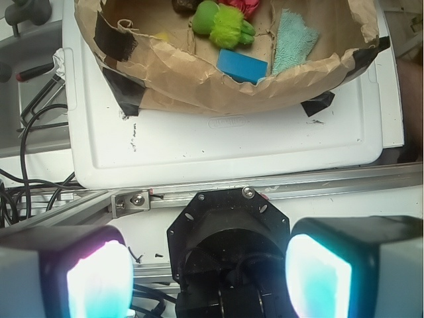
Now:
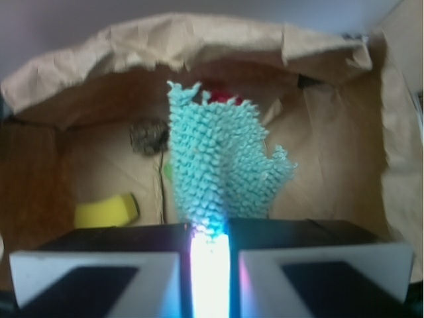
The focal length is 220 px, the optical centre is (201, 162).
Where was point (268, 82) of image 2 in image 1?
out of view
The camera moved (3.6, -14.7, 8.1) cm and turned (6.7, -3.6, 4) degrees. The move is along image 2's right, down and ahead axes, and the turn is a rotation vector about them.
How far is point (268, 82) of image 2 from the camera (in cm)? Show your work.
Match in image 1: out of view, so can't triangulate
Estimated depth ~ 20.4 cm
